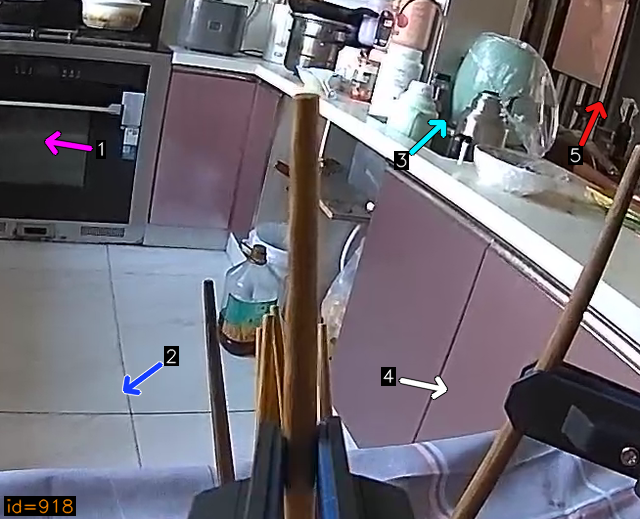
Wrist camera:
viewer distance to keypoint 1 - 2.1 meters.
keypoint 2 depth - 1.6 meters.
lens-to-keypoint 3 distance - 1.7 meters.
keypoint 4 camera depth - 1.1 meters.
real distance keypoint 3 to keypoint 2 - 1.2 meters.
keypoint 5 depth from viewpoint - 3.6 meters.
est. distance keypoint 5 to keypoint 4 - 3.2 meters.
